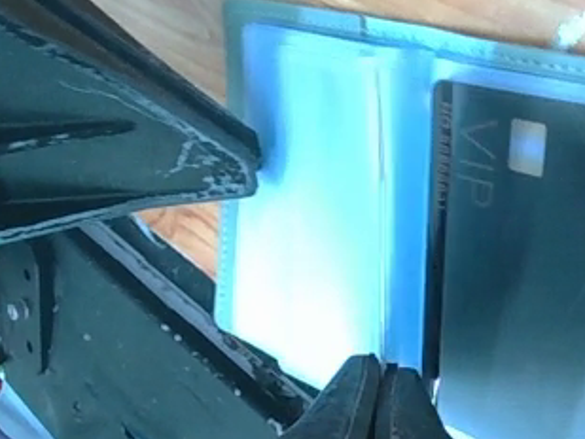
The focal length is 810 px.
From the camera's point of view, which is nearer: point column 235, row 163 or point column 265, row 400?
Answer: point column 235, row 163
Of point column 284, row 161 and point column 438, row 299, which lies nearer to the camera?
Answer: point column 438, row 299
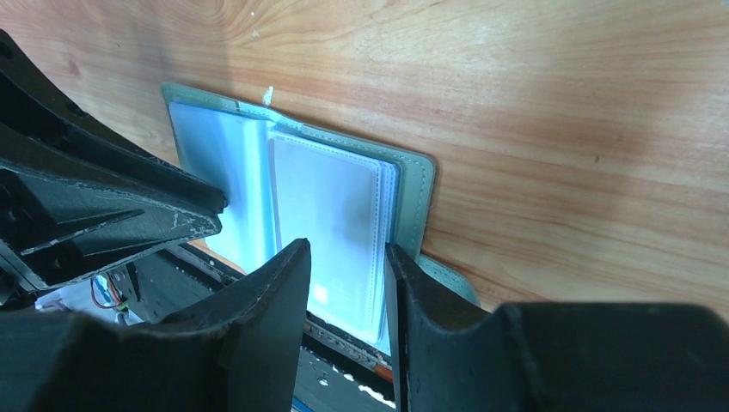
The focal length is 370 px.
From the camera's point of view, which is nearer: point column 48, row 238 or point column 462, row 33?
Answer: point column 462, row 33
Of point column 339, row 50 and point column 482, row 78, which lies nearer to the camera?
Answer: point column 482, row 78
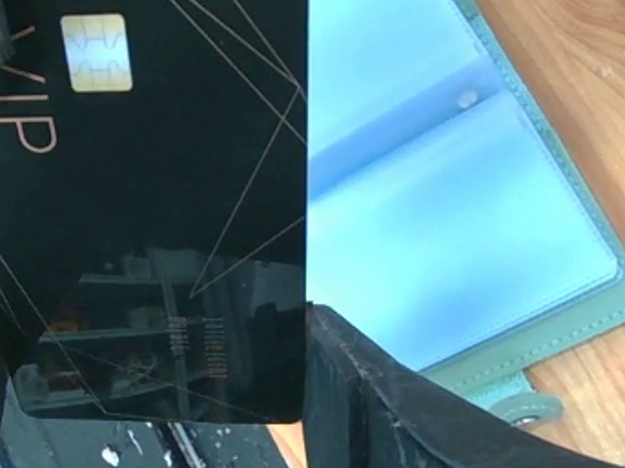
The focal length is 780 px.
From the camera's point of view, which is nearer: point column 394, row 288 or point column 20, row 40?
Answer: point column 20, row 40
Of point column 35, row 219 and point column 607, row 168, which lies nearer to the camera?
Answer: point column 35, row 219
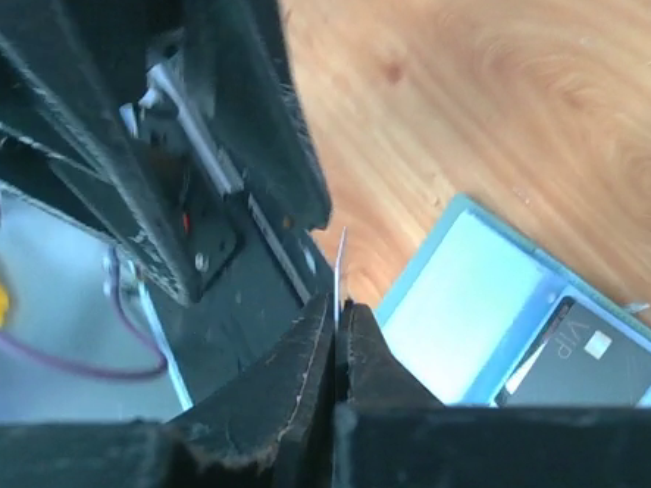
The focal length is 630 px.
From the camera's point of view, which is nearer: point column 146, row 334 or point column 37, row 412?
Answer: point column 146, row 334
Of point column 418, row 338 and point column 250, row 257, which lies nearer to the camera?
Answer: point column 418, row 338
